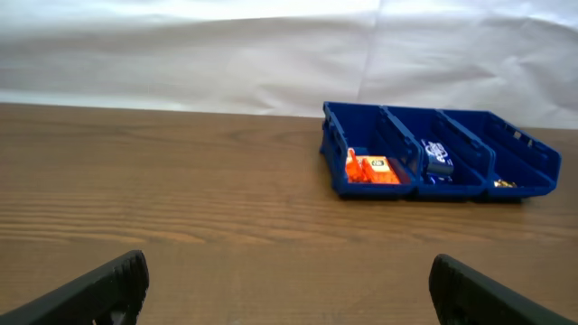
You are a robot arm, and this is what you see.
**How far off is the spot at (321, 208) from whoever took this picture? A rough figure will do.**
Around 38 cm.

**Give me the depth of the spot at (447, 140). A rough figure will do.**
Somewhere near 46 cm.

**Who's farther from the camera here, the spot at (432, 69) or the spot at (94, 248)?**
The spot at (432, 69) is the more distant one.

**Seen from the camera, which is farther off, the spot at (196, 261) or the spot at (309, 22)?**
Looks like the spot at (309, 22).

